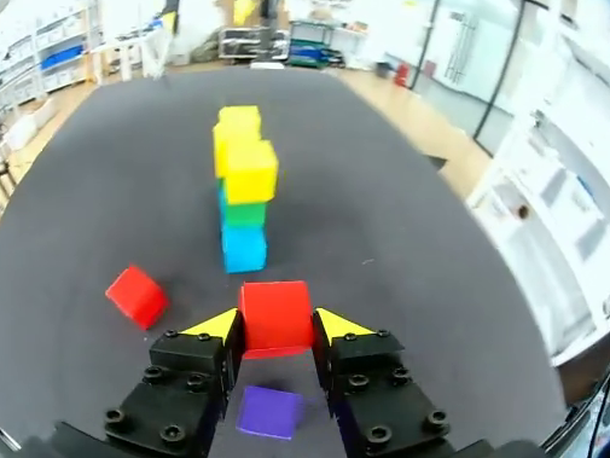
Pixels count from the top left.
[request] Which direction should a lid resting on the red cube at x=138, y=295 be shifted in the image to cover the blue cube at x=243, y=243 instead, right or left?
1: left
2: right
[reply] 2
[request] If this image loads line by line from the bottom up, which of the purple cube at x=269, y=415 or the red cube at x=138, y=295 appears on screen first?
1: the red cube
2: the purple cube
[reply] 2
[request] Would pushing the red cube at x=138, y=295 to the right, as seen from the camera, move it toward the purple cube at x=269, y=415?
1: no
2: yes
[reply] 2
